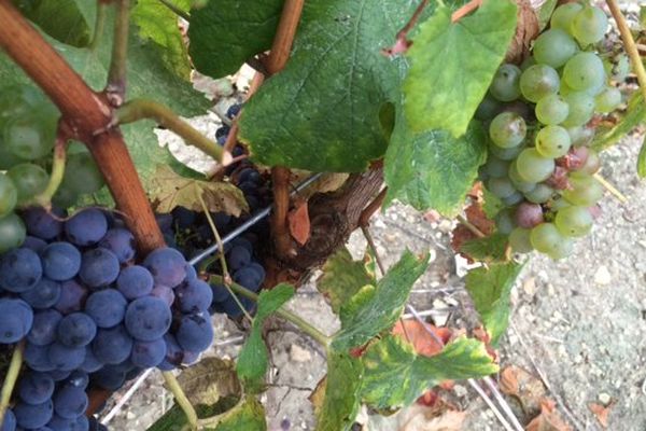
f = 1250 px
<question>Give me the width of the purple grape located at (148,318), please.</question>
<answer>0.014m</answer>
<question>What width must the gripper clear to close on the green grape located at (553,47)?</question>
<answer>0.015m</answer>
<question>What distance is the green leaf located at (418,371) from the camera at?</question>
<answer>0.487m</answer>
